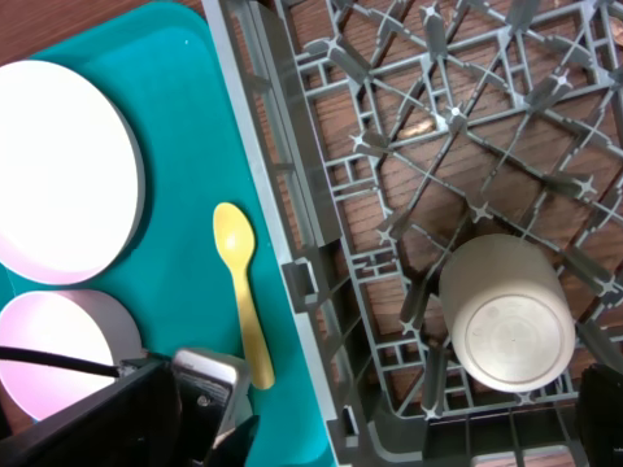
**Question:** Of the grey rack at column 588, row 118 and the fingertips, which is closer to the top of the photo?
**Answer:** The grey rack at column 588, row 118.

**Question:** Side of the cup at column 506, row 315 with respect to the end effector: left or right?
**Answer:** right

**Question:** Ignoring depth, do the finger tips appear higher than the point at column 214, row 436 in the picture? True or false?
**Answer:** True.

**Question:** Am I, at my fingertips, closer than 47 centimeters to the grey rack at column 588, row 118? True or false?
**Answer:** True.

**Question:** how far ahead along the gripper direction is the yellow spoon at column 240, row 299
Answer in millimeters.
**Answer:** 218

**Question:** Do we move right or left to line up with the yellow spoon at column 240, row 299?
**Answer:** left

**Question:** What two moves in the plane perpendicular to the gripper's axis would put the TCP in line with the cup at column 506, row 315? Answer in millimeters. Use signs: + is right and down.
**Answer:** (60, 46)

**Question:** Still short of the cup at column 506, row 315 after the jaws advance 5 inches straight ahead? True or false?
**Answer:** False.

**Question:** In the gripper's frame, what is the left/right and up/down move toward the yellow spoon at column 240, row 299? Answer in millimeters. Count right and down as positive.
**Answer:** (-112, 122)

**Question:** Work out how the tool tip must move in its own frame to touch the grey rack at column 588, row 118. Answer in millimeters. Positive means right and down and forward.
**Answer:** (139, -24, 212)

